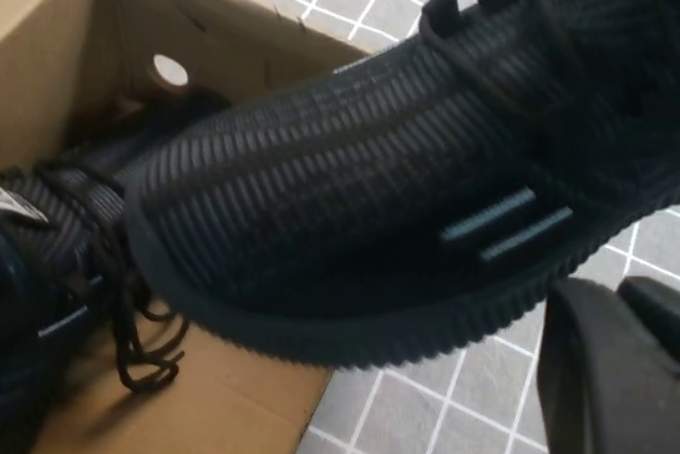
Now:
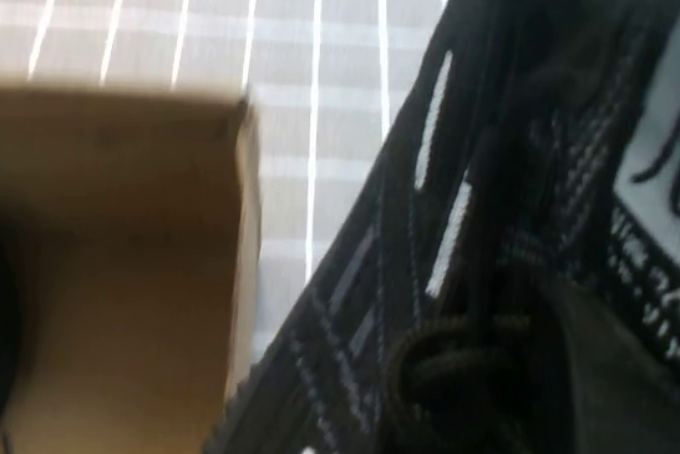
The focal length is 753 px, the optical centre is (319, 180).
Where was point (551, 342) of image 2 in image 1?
on the gripper
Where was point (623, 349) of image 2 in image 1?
on the gripper
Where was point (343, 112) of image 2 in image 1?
hidden
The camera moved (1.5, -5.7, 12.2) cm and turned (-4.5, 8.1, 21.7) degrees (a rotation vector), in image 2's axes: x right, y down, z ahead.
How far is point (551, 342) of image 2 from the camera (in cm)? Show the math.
Match in image 1: it moves with the camera, so can't triangulate
Depth ~ 9.3 cm
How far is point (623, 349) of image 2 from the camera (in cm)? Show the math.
Match in image 1: it moves with the camera, so can't triangulate
Depth ~ 9.1 cm
